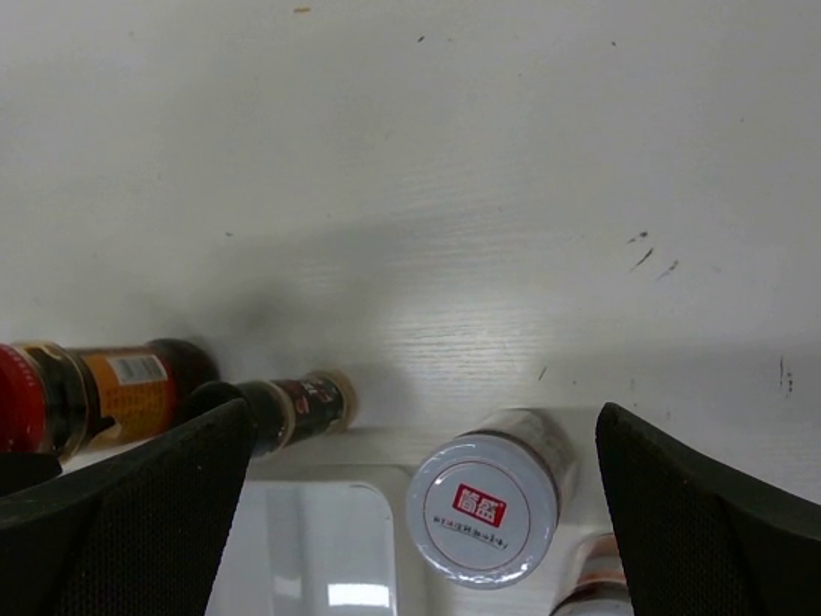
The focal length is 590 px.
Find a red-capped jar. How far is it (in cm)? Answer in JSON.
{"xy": [45, 396], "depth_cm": 27.1}
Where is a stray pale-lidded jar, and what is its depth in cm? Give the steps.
Location: (487, 497)
Edges: (424, 462), (556, 528)
Apparent span = sqrt((556 - 424)**2 + (528 - 462)**2) = 148 px
Actual span ~ 5.8 cm
Depth = focal length * actual span / apparent span = 590 * 5.8 / 148 = 23.1 cm
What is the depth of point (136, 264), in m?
0.409
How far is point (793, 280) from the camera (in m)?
0.283
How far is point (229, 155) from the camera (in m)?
0.384
